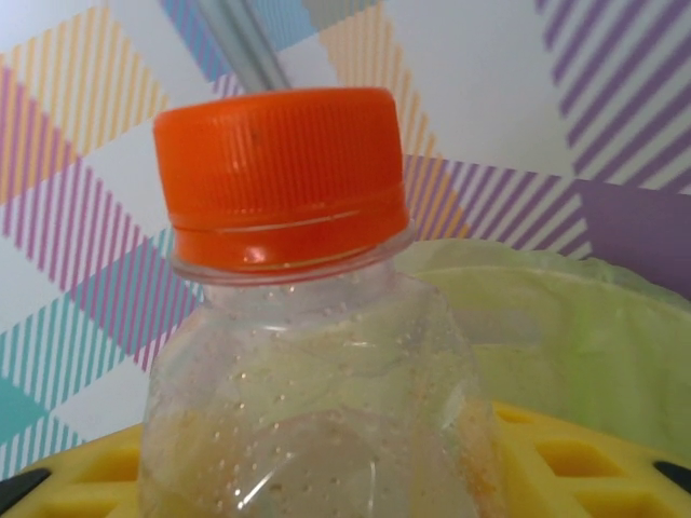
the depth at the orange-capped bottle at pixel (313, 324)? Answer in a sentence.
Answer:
Relative to the camera, the orange-capped bottle at pixel (313, 324) sits at a depth of 70 mm.
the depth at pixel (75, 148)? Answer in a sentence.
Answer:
Relative to the camera, pixel (75, 148) sits at a depth of 353 mm.
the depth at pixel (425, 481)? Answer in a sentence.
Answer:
Relative to the camera, pixel (425, 481) sits at a depth of 57 mm.
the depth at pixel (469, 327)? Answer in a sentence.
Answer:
Relative to the camera, pixel (469, 327) sits at a depth of 231 mm.
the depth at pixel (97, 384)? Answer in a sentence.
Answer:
Relative to the camera, pixel (97, 384) sits at a depth of 417 mm.
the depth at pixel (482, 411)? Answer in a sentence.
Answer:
Relative to the camera, pixel (482, 411) sits at a depth of 71 mm.
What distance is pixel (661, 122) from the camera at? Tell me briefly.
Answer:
The range from the camera to pixel (661, 122) is 126 mm.
